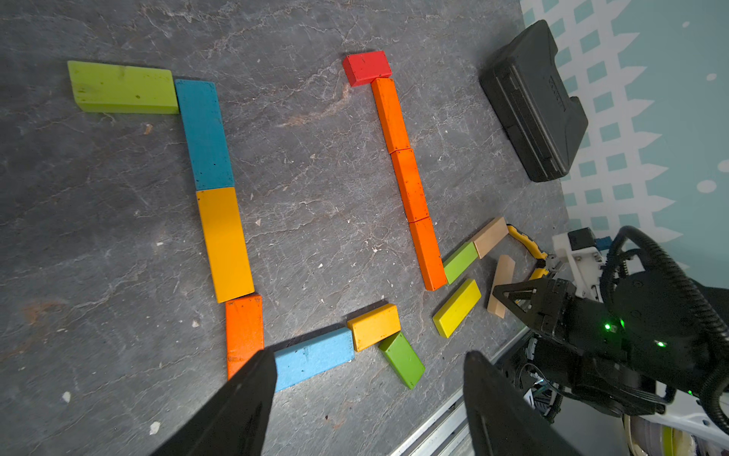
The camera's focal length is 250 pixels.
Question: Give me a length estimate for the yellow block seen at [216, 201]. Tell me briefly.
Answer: It's about 4 inches long.

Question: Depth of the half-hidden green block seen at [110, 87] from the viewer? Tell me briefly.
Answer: Close to 7 inches.

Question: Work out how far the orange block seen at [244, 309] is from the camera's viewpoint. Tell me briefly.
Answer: The depth is 9 inches.

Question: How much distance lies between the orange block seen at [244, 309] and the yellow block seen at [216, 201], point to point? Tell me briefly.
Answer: Estimated: 4 inches.

